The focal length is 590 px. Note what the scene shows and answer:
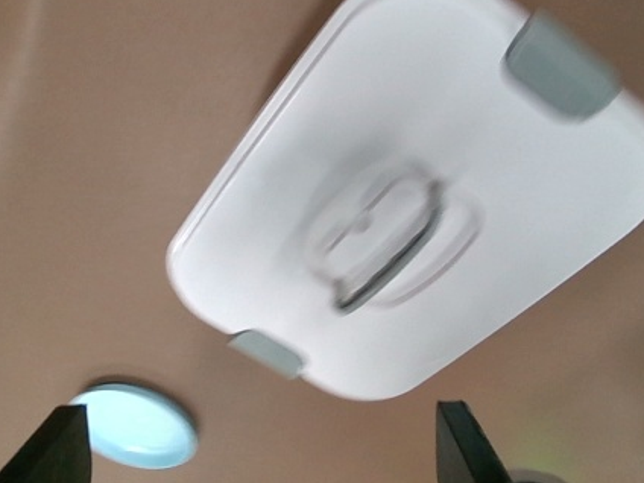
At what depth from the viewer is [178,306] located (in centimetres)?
70.0

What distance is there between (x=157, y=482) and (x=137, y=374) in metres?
0.269

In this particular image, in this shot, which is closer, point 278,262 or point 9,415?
point 278,262

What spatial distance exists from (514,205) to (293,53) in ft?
0.753

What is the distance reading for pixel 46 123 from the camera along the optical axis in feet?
1.839

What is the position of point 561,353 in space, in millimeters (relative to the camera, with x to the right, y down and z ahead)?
(266, 123, 672)

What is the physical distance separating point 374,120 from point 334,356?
0.213 metres

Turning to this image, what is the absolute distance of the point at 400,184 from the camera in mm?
382

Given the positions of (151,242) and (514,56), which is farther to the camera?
(151,242)

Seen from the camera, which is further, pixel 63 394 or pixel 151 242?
pixel 63 394

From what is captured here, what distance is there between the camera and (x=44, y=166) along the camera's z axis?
1.945 ft

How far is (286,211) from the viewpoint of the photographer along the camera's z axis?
0.408 meters

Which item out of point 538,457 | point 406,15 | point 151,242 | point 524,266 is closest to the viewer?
point 406,15

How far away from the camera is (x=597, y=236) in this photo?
38.8 cm

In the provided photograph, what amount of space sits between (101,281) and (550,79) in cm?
55.1

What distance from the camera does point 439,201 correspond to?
0.376m

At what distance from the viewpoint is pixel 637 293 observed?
0.611m

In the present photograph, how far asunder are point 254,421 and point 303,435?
69 millimetres

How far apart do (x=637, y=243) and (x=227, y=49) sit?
427mm

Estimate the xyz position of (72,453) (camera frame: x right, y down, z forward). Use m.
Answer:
(-0.059, 0.050, 0.140)

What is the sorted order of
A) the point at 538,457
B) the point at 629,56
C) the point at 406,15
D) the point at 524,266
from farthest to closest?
the point at 538,457, the point at 629,56, the point at 524,266, the point at 406,15

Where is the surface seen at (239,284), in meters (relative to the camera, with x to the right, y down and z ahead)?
(-0.064, 0.033, 0.453)

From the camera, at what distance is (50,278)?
2.285 feet
